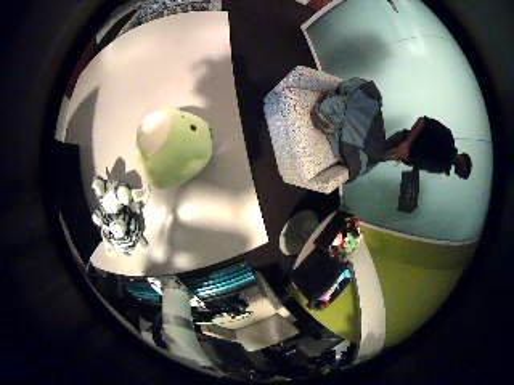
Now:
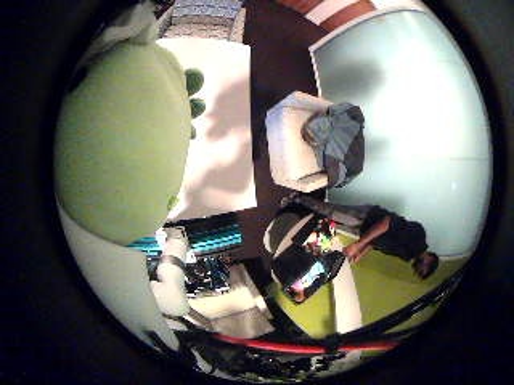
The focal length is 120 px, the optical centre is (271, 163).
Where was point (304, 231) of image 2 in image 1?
[327, 232]
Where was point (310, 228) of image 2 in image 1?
[335, 229]
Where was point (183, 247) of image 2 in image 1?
[184, 297]
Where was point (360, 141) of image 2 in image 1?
[380, 123]
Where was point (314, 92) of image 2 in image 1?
[316, 69]
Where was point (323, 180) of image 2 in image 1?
[344, 175]
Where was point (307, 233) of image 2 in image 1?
[331, 235]
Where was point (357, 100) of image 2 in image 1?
[365, 76]
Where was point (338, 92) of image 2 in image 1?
[339, 70]
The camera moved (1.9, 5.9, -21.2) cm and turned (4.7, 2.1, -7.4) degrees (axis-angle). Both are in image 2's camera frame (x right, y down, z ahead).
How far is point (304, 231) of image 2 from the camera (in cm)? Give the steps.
Match in image 1: (327, 232)
Lens distortion: too large to triangulate
Depth ≈ 95.7 cm
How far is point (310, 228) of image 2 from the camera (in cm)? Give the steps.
Match in image 1: (335, 229)
Lens distortion: too large to triangulate
Depth ≈ 95.3 cm
